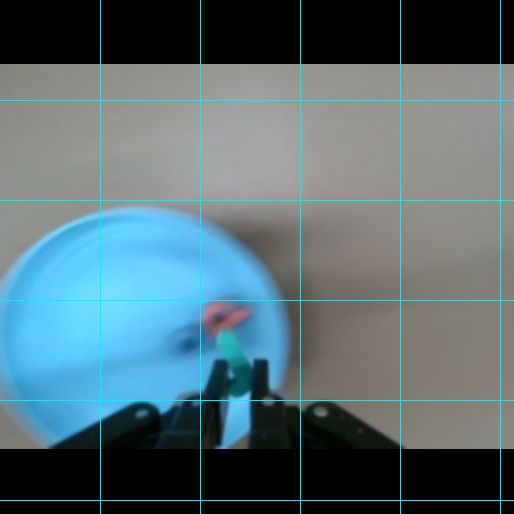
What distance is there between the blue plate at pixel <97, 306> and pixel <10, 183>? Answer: 102 millimeters.
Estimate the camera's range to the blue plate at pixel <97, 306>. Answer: 225 millimeters.
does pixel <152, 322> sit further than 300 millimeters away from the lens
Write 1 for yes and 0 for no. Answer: 0
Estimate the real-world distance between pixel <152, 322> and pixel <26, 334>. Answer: 86 millimeters.
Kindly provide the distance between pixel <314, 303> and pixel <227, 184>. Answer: 113 millimeters.
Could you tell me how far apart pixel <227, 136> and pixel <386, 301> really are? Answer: 178 millimeters.
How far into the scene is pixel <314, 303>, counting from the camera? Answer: 248 millimeters.
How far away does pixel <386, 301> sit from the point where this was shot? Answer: 252 millimeters.
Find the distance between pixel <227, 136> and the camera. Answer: 219 millimeters.
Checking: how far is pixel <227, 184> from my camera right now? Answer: 225 millimeters.
